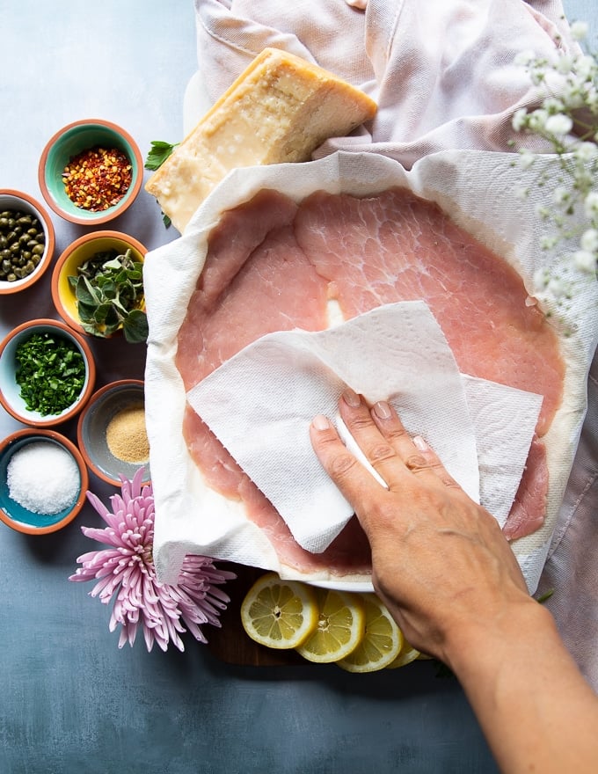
**Question:** The small bowl of spices at (102, 286) width?
(1) 0.087m
(2) 0.175m
**Answer:** 1

**Question:** The teal glazed bowl at (73, 149) width?
(1) 0.040m
(2) 0.081m
(3) 0.057m
(4) 0.115m
**Answer:** 2

**Question:** Sanity check: how long is the white paper towel at (372, 369) really?
(1) 0.240m
(2) 0.167m
(3) 0.117m
**Answer:** 1

**Question:** Which is the far one, the teal glazed bowl at (73, 149) or the white paper towel at (372, 369)?
(1) the teal glazed bowl
(2) the white paper towel
**Answer:** 1

**Question:** What's the length of the vector from the parmesan cheese block at (258, 127) to the white paper towel at (372, 369)?
(1) 0.190m
(2) 0.375m
**Answer:** 1

**Question:** How far do you reckon the teal glazed bowl at (73, 149) is from the small bowl of spices at (102, 286)?
(1) 0.177m
(2) 0.124m
(3) 0.087m
(4) 0.061m
**Answer:** 2

